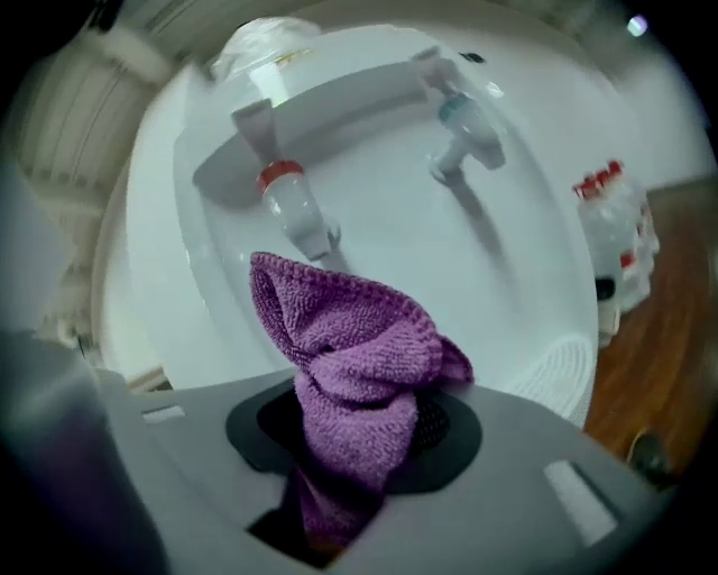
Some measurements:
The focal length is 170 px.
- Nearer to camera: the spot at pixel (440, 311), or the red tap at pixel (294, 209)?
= red tap at pixel (294, 209)
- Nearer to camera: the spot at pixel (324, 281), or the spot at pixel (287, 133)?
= spot at pixel (324, 281)
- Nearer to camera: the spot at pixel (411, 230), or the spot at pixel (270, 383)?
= spot at pixel (270, 383)
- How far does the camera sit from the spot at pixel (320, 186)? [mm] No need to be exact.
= 107
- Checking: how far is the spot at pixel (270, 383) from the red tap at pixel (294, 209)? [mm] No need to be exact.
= 79
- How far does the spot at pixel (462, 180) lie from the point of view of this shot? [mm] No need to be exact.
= 100
